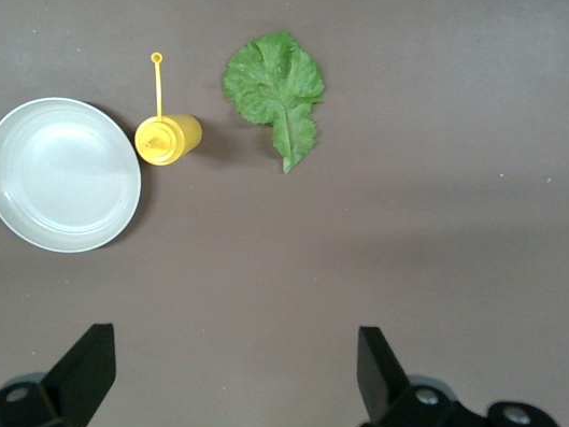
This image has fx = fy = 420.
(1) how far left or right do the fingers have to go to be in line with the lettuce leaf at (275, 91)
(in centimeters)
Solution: right 2.5
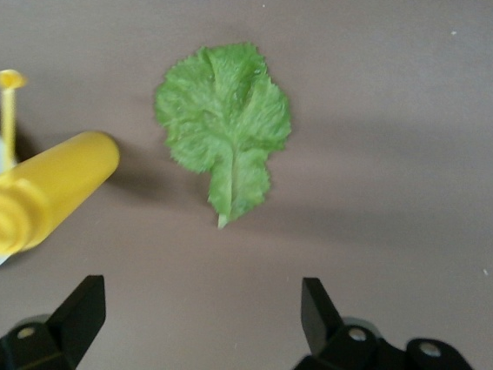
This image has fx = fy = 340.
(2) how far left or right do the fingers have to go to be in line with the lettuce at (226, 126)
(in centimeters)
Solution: right 1.1
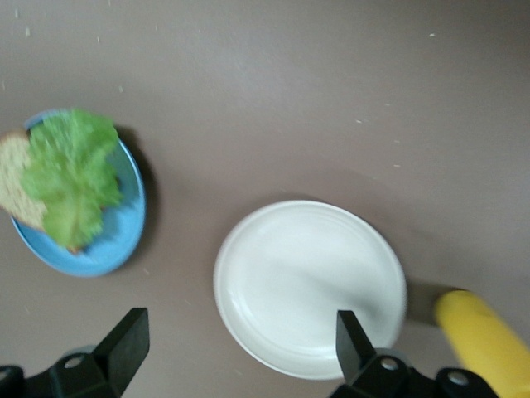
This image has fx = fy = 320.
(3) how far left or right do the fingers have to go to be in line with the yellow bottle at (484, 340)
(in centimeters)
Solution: right 18.7
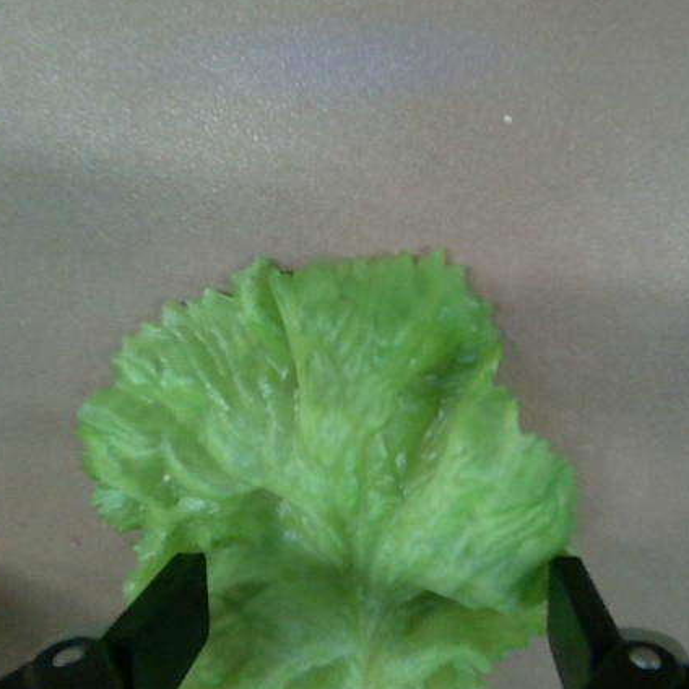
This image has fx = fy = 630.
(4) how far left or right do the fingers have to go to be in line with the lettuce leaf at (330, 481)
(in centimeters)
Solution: left 1.1
